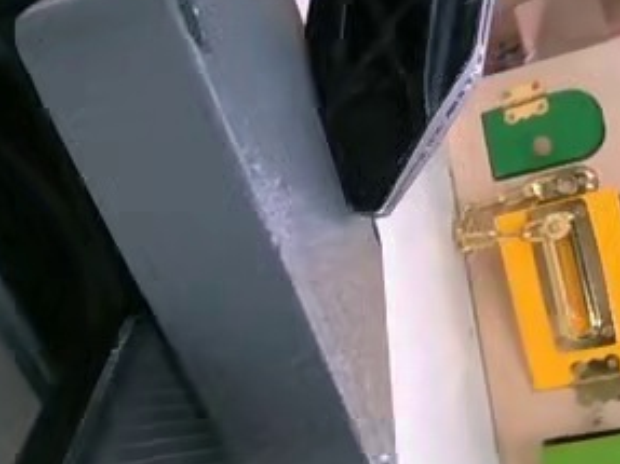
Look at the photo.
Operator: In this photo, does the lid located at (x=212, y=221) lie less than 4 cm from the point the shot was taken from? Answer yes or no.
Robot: No.
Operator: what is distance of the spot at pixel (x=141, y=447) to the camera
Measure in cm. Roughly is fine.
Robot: 8
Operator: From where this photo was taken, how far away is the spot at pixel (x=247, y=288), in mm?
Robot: 82
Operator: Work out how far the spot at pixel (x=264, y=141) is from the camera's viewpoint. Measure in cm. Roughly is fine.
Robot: 8
